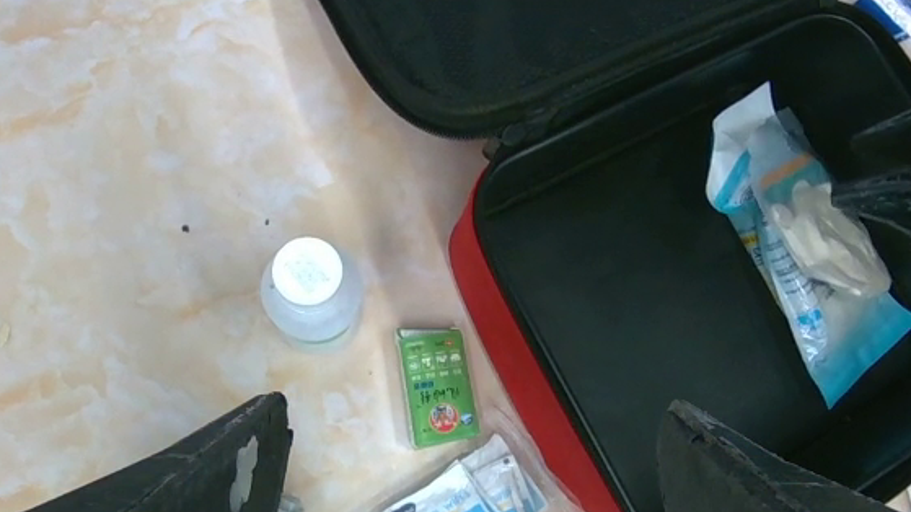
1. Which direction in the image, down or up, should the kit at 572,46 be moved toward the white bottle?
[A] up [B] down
B
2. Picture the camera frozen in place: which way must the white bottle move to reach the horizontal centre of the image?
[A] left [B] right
B
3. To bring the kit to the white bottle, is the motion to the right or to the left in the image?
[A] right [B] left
B
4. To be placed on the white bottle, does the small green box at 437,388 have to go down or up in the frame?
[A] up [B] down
A
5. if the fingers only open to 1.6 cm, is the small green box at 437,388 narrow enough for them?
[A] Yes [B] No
B
